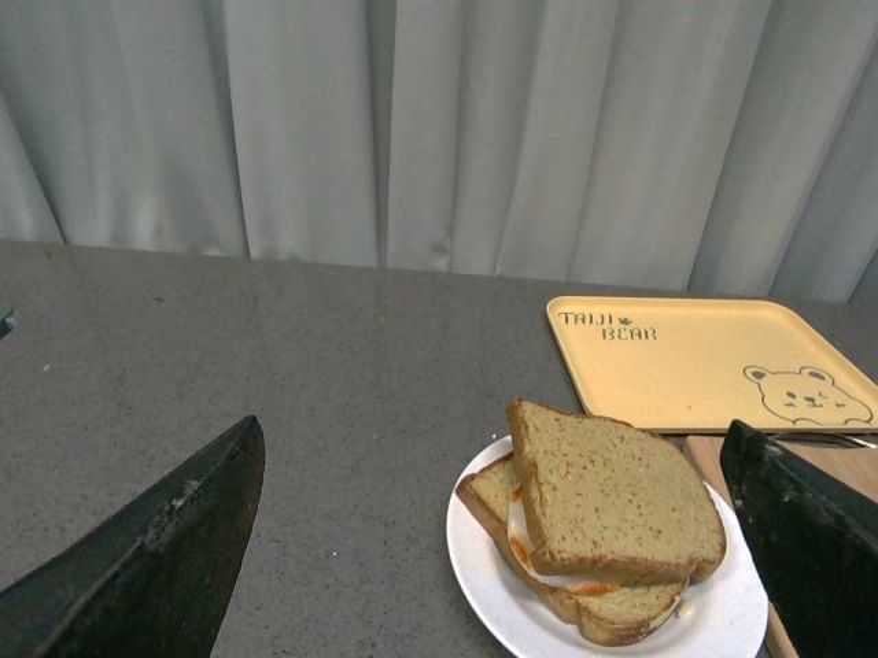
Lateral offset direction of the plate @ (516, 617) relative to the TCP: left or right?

Right

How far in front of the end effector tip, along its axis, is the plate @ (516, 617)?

Roughly 0.114 m

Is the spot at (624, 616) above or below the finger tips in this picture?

Below

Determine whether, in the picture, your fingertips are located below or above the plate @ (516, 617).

Above

